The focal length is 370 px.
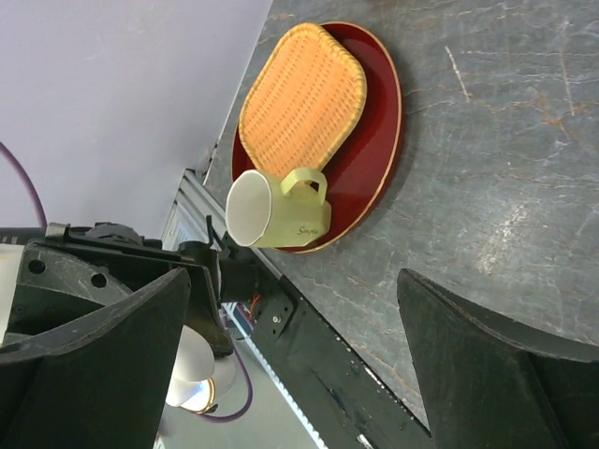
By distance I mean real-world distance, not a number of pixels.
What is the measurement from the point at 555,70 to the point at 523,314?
8.15 inches

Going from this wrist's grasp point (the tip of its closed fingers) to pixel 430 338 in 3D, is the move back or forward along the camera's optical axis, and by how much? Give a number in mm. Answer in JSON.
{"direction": "back", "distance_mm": 37}

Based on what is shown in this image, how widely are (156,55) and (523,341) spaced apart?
0.677 m

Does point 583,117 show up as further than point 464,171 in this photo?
No

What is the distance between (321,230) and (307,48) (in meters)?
0.248

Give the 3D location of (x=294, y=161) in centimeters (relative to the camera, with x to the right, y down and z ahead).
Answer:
(-0.5, -8.7, 49.7)

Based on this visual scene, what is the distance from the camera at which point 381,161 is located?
1.357 ft

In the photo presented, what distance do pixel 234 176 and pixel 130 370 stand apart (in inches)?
19.75

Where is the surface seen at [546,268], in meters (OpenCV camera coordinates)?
(0.203, 0.036, 0.296)

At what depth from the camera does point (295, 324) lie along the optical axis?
488mm

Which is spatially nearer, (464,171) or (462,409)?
(462,409)

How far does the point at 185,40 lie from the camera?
2.037 feet

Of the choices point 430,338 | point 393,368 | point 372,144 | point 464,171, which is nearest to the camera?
point 430,338

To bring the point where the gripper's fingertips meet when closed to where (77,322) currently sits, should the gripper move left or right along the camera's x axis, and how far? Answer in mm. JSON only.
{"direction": "left", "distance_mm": 54}

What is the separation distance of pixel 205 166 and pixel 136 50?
0.774ft

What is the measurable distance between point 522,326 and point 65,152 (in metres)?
0.694

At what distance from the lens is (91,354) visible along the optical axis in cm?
7.7

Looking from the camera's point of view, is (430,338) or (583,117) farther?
(583,117)

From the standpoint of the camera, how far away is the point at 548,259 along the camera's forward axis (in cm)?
29.5

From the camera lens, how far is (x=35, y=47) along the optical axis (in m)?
0.512

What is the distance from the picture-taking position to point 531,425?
66 mm

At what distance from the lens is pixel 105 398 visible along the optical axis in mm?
83

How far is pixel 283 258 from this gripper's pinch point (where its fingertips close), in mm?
372

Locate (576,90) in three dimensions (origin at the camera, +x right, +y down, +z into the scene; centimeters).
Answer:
(22.5, -10.9, 29.2)

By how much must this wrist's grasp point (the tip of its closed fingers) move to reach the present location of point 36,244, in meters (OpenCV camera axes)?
(-0.138, -0.010, 0.044)

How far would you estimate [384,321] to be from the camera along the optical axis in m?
0.397

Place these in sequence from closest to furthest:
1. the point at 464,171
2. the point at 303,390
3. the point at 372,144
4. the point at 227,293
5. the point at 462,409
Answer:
1. the point at 462,409
2. the point at 464,171
3. the point at 372,144
4. the point at 303,390
5. the point at 227,293
